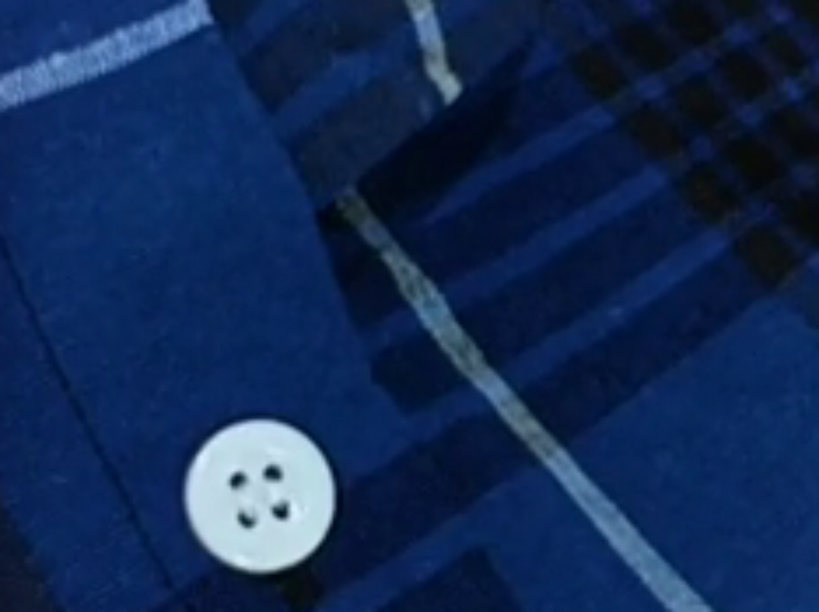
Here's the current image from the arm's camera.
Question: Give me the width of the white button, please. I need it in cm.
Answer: 1.2 centimeters

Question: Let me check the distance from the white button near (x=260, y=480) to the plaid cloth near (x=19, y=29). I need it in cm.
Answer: 4.3 centimeters

